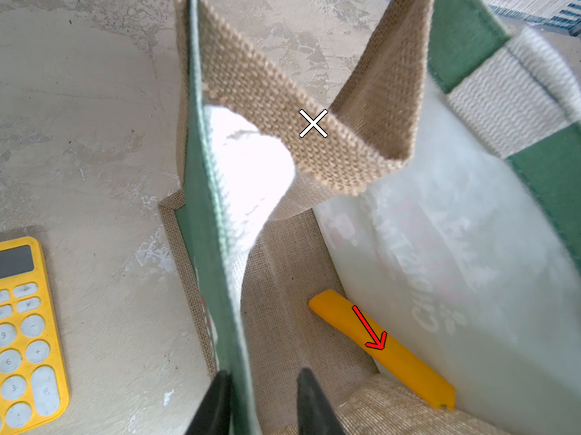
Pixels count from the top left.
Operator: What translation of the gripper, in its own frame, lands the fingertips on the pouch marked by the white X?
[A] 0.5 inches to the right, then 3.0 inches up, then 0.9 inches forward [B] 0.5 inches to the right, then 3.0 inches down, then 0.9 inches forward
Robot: A
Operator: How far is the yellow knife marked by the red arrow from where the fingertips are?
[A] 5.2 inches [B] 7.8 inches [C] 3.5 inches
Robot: B
